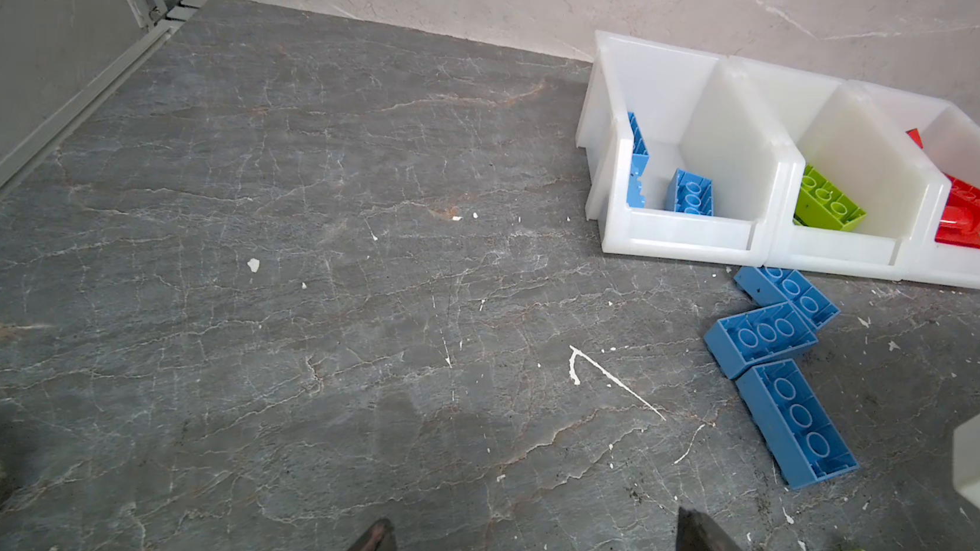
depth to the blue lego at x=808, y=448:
21 cm
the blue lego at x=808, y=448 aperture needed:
4 cm
